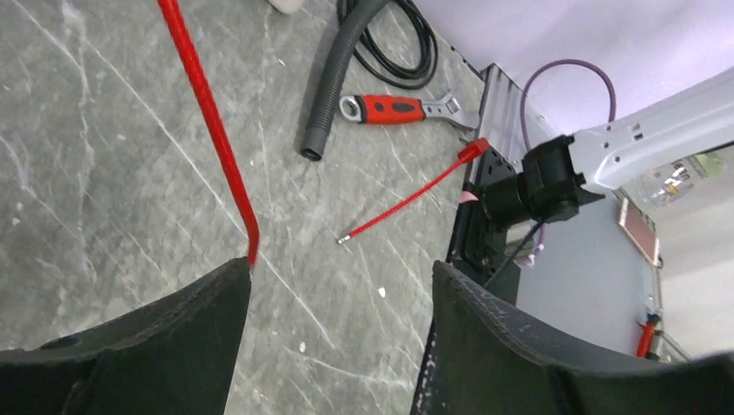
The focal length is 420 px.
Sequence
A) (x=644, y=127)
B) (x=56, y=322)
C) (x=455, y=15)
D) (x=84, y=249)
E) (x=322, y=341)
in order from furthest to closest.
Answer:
(x=455, y=15) → (x=644, y=127) → (x=322, y=341) → (x=84, y=249) → (x=56, y=322)

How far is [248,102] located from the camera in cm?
40.7

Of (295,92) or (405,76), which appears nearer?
(295,92)

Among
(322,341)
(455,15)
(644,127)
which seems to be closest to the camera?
(322,341)

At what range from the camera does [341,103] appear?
47.1cm

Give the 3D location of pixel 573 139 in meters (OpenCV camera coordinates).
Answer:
(0.227, -0.075, 0.466)

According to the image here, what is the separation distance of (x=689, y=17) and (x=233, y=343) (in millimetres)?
745

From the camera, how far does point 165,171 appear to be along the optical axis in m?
0.338

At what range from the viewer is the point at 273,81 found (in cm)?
43.4

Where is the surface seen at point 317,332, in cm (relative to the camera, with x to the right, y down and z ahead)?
(-4.5, 11.3, 37.4)

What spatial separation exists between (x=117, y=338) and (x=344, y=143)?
402 mm

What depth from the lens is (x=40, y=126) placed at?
0.293 metres

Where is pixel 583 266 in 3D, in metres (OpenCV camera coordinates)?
(0.363, 0.099, 0.705)

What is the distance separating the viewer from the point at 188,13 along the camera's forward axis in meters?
0.398

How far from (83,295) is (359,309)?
231 millimetres

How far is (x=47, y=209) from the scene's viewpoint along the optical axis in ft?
0.919

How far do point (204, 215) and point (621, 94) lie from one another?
700 mm

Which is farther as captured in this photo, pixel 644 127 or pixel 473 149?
pixel 473 149

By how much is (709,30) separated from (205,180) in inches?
27.76

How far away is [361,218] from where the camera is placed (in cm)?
44.7

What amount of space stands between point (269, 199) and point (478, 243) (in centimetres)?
28.1

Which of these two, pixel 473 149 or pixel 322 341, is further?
pixel 473 149

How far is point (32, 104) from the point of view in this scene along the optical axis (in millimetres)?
295
